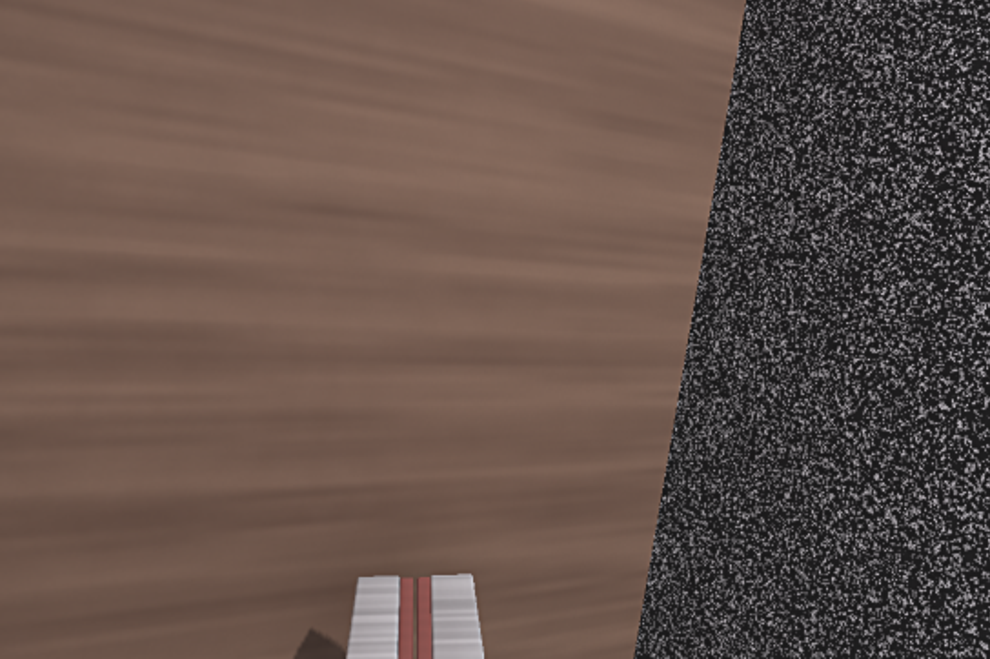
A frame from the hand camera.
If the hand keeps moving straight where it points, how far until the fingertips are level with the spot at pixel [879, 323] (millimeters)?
305mm
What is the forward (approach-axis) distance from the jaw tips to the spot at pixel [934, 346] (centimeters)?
27.3cm
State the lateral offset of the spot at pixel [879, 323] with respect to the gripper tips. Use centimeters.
right by 27.0cm
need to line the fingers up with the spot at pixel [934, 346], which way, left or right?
right
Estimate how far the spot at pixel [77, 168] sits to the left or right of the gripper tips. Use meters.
left by 0.048m
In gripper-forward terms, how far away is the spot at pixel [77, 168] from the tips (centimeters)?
0.6cm
